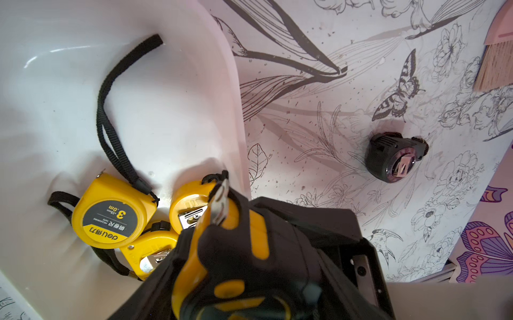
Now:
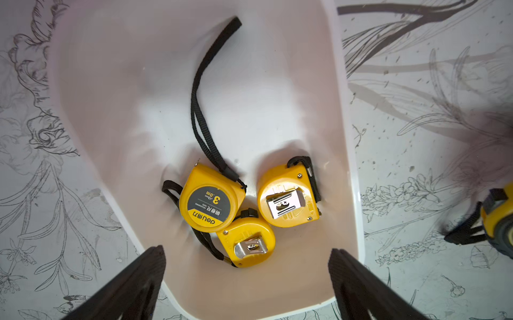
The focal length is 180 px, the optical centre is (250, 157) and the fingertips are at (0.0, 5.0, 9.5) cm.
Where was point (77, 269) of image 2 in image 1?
out of view
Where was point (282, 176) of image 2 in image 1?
[194, 193]
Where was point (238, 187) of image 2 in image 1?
[149, 201]
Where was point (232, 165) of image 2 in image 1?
[146, 177]
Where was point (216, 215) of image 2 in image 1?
[120, 230]
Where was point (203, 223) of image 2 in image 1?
[103, 239]
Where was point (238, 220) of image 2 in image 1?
[146, 234]
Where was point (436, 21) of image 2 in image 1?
[322, 82]
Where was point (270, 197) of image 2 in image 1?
[182, 211]
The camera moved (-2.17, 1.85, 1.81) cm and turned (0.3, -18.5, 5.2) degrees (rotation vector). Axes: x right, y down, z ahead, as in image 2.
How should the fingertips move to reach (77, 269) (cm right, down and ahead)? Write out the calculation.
Match in image 1: out of view, so can't triangulate
Depth by eye ≈ 22.6 cm
Right of the camera ≈ -21.8 cm
Down from the camera ≈ 13.3 cm
From the fingertips = (right, down, depth) - fingertips = (-21.8, 13.3, 22.6) - (0.0, 5.0, 9.5) = (-21.8, 8.3, 13.1) cm
Between the fingers? no
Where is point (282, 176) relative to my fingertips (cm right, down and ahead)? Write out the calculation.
Match in image 1: (194, 193)
Lens distortion: small
Corrected for the turn = (194, 193) rotated by (-0.3, 18.5, -5.2) degrees = (257, 195)
Parallax in x = 257 - 282 = -25 px
Pixels from centre = 257 - 250 = 7 px
Depth = (focal length * move right - pixels from centre * move ahead) / parallax = (180 * (-2.17) - 7 * 1.81) / (-25) = (-390.6 - 12.67) / (-25) = -403.27 / (-25) = 16.1 cm
Right of the camera = (x - centre x) * depth / focal length = (282 - 250) * 16.1 / 180 = 2.9 cm
Down from the camera = (y - centre y) * depth / focal length = (176 - 157) * 16.1 / 180 = 1.7 cm
From the fingertips = (right, down, depth) - fingertips = (2.9, 1.7, 16.1) - (0.0, 5.0, 9.5) = (2.9, -3.3, 6.6) cm
Between the fingers? no
